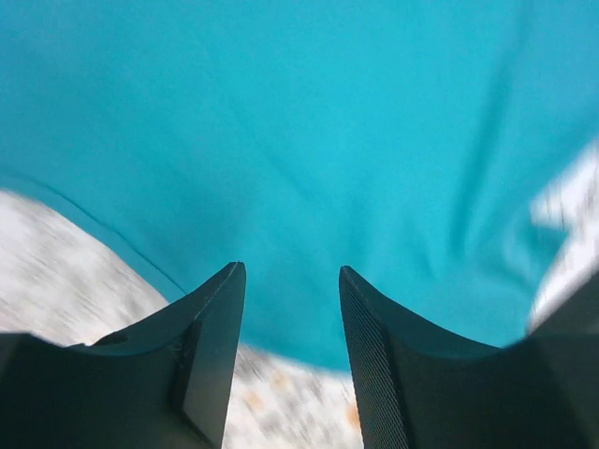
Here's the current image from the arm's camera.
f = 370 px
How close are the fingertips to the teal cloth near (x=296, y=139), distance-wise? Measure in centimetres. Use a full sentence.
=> The gap from the gripper tips to the teal cloth near (x=296, y=139) is around 11.3 cm.
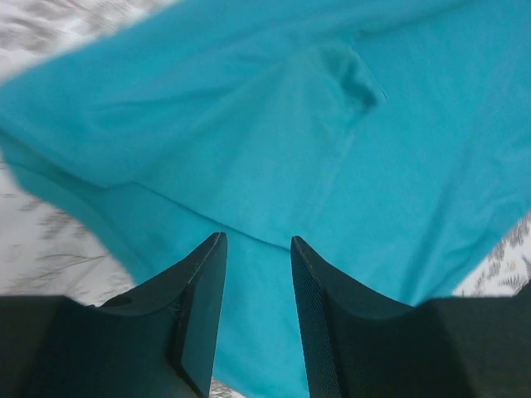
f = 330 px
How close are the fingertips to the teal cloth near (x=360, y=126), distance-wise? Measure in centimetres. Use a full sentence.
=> The gap from the gripper tips to the teal cloth near (x=360, y=126) is around 15.0 cm.
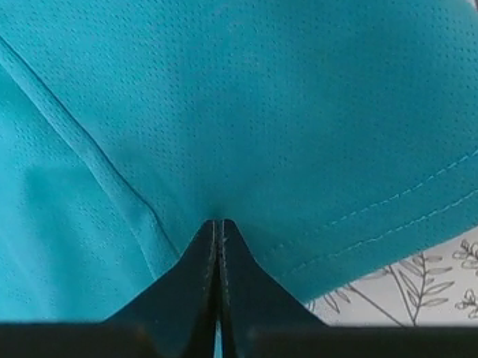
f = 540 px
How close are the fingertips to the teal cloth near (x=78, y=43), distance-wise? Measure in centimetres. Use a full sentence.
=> The gap from the gripper tips to the teal cloth near (x=78, y=43) is around 6.3 cm.
